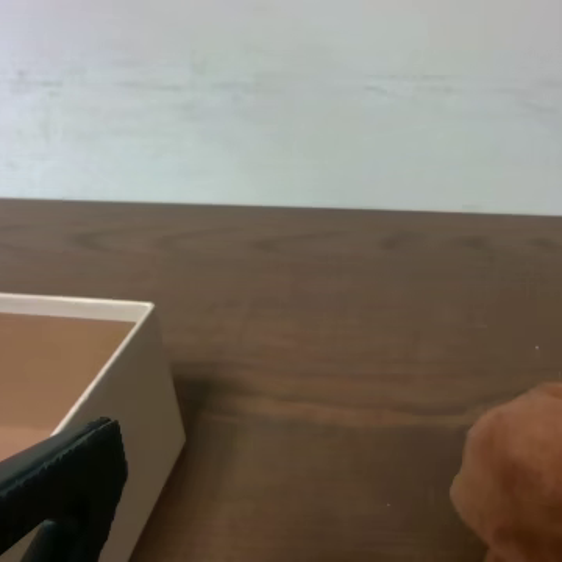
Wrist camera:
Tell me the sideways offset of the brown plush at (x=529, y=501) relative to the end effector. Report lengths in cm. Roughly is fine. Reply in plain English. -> Approximately 7 centimetres to the right.
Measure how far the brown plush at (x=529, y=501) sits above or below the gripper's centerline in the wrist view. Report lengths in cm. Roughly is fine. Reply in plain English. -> I'd say 10 centimetres down.
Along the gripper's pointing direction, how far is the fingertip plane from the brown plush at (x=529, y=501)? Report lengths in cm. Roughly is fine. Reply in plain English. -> 8 centimetres more.
